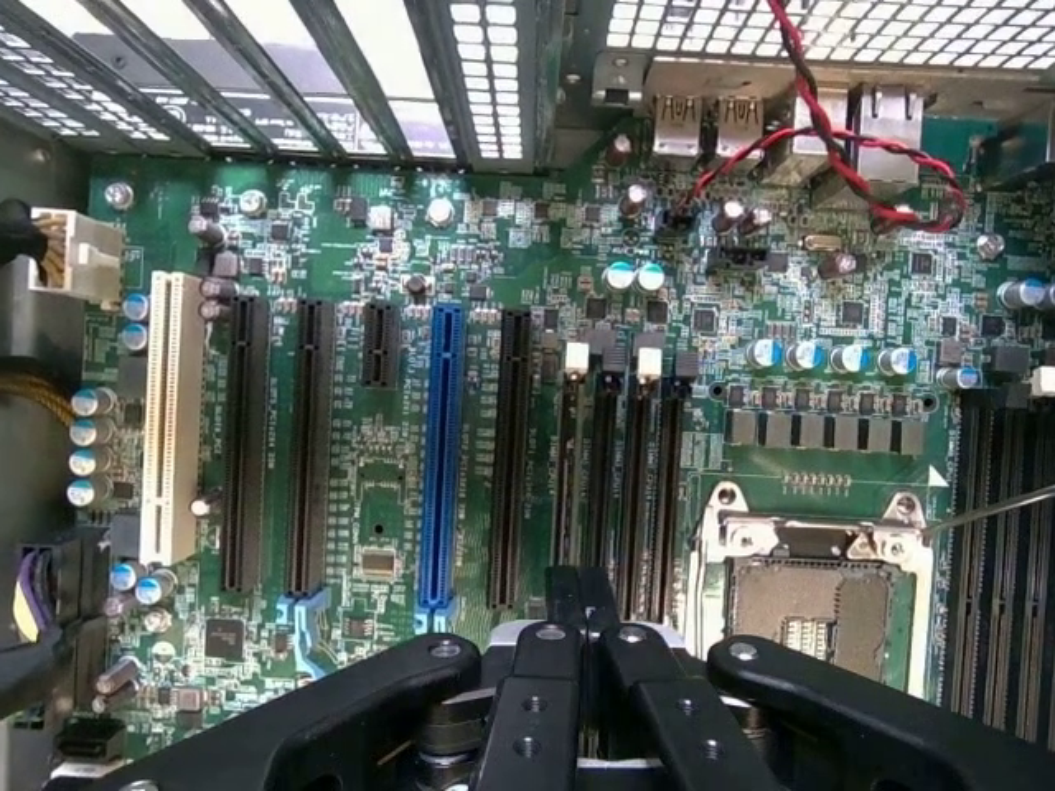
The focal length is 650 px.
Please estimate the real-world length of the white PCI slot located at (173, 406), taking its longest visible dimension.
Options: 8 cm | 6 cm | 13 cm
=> 8 cm
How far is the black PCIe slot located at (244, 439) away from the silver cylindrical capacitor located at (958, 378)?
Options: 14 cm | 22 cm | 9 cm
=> 22 cm
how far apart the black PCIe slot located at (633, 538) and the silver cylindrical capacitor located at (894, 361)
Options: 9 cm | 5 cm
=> 9 cm
